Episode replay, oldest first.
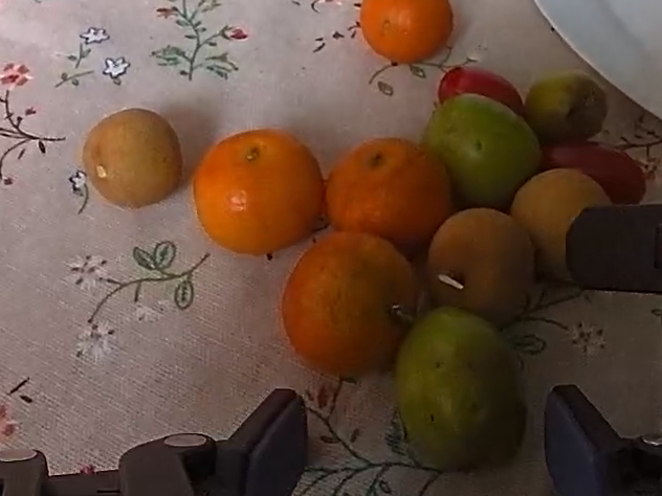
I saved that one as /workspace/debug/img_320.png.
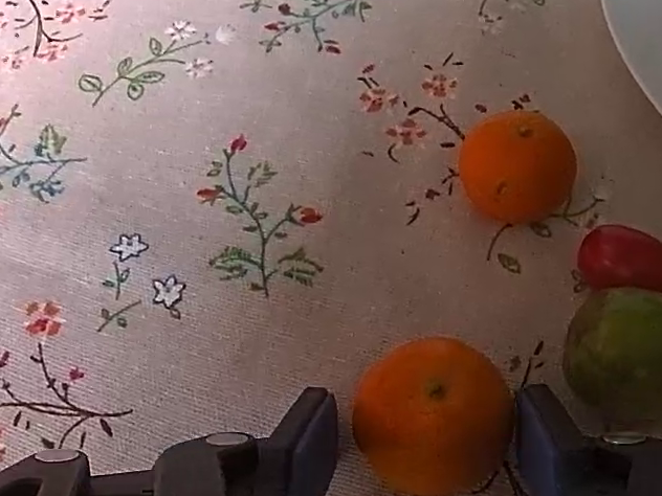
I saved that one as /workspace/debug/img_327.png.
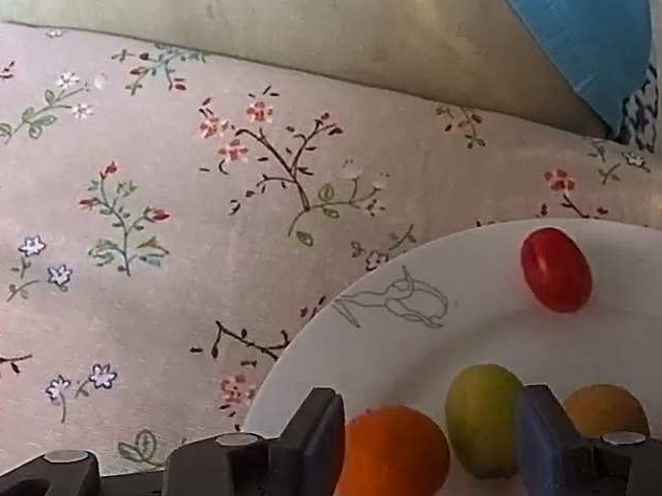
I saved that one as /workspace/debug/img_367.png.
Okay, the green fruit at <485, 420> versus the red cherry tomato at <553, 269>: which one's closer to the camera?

The green fruit.

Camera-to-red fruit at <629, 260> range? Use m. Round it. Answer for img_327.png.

~0.18 metres.

